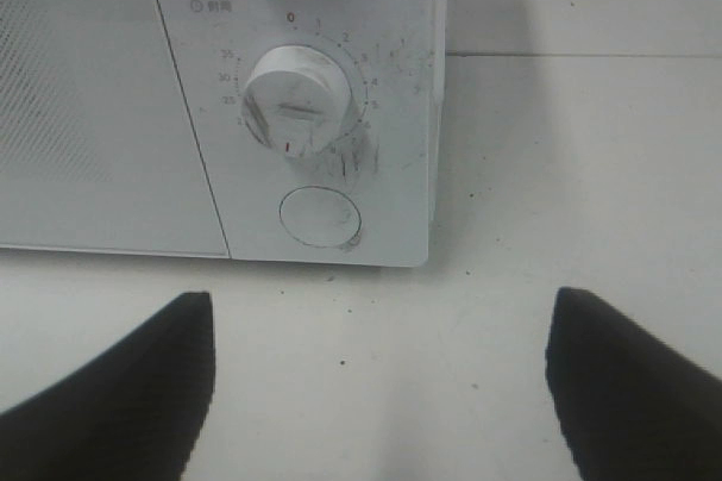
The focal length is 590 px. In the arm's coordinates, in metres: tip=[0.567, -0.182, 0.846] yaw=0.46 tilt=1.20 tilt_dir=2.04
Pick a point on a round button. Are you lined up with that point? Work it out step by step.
Round button: pixel (318, 217)
Where the gripper would land if lowered vertically: below the image
Gap right in the image ≈ -0.027 m
Gap up in the image ≈ 0.113 m
Image right, in the arm's axes = (cos(yaw), sin(yaw)) = (cos(0.46), sin(0.46)) = (0.896, 0.444)
Image up, in the arm's axes = (-sin(yaw), cos(yaw)) = (-0.444, 0.896)
Move = gap right · image right + gap up · image up = -0.027 · (0.896, 0.444) + 0.113 · (-0.444, 0.896) = (-0.074, 0.089) m
New position = tip + move = (0.567, -0.182) + (-0.074, 0.089) = (0.493, -0.093) m
Distance to move = √((-0.074)² + 0.089²) = 0.116 m
Lined up (within 0.02 m)? 0.116 ≥ 0.02, so no
